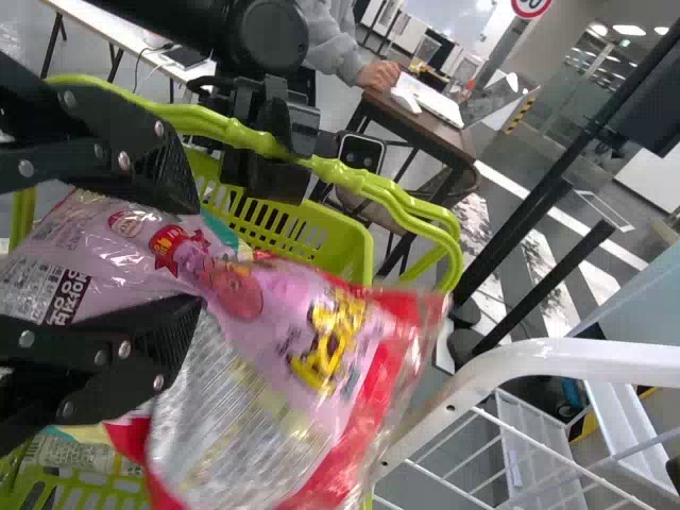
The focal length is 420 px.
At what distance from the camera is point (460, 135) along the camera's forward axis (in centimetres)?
121.8

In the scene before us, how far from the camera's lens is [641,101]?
1.34m

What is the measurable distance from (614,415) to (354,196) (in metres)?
1.21

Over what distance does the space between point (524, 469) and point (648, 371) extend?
65.07 inches

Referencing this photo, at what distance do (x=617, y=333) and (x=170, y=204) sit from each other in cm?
212.9

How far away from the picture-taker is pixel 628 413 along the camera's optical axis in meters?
1.44

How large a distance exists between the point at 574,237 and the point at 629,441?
3562 millimetres

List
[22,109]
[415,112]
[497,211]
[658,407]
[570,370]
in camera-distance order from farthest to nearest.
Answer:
1. [497,211]
2. [658,407]
3. [415,112]
4. [570,370]
5. [22,109]

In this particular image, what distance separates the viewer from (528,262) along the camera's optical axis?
3.31 m

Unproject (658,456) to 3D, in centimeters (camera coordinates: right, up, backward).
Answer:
(97.4, -63.5, -129.0)

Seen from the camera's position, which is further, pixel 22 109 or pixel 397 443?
pixel 397 443

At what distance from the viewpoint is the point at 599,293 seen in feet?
11.67

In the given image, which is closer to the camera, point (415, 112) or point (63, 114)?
point (63, 114)

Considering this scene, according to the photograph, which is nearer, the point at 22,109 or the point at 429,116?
the point at 22,109

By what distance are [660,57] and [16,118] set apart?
5.615 feet

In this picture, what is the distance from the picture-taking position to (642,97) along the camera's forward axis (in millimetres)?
1339

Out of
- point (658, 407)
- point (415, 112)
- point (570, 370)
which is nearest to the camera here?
point (570, 370)

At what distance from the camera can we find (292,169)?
218mm

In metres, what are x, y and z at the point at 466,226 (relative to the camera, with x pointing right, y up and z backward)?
(0.954, 0.201, -3.271)

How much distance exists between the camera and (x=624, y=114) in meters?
1.38

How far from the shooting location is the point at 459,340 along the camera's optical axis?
6.825 feet

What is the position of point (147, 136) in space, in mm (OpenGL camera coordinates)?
(-60, 35, -127)

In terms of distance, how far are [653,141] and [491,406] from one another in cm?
119.6
